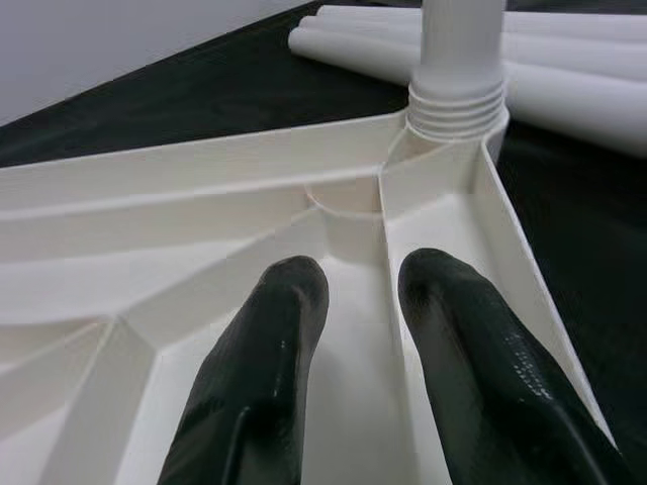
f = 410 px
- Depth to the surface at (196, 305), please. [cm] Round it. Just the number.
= 17
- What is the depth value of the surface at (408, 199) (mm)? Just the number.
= 183
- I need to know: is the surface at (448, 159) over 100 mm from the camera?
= yes
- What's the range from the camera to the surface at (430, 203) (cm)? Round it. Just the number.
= 19
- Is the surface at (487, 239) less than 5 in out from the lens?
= no
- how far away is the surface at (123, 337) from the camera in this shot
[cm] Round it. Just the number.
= 15
